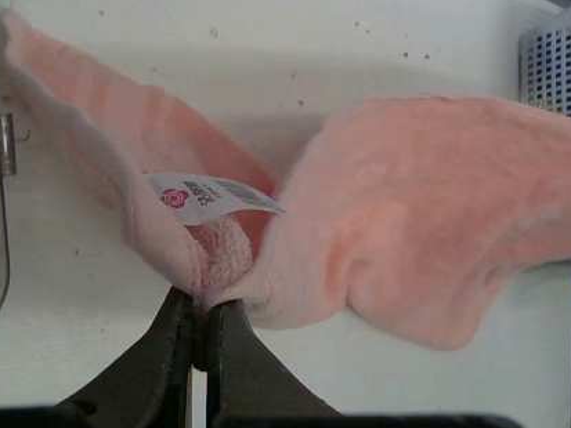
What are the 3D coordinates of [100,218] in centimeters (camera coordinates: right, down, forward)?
(-14.1, 0.4, 39.9)

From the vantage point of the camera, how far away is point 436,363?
644 millimetres

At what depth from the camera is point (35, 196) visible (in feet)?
1.213

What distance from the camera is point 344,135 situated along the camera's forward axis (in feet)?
1.338

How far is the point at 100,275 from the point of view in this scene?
400 millimetres

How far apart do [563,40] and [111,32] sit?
0.548 m

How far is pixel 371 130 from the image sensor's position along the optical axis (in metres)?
0.421

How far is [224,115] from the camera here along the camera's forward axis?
46.3 centimetres

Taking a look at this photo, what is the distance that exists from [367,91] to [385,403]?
0.333 meters

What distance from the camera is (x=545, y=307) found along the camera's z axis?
2.587ft

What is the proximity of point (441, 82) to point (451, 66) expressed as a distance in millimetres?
27

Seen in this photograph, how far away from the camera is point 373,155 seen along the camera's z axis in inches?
16.71

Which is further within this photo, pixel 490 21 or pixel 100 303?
pixel 490 21

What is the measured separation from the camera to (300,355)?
520 millimetres

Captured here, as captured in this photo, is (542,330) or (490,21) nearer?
(490,21)

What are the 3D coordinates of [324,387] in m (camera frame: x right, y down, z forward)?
(0.037, 0.170, 0.539)

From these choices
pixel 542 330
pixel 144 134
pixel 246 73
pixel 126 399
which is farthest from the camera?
pixel 542 330

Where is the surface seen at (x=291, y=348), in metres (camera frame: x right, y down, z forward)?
(0.004, 0.127, 0.512)

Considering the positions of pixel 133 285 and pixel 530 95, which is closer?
pixel 133 285

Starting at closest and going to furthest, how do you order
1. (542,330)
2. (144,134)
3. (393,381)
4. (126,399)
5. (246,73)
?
1. (126,399)
2. (144,134)
3. (246,73)
4. (393,381)
5. (542,330)

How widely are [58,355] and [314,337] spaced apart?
0.797 feet

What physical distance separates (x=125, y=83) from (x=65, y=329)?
0.607ft

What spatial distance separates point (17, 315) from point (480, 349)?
0.552m
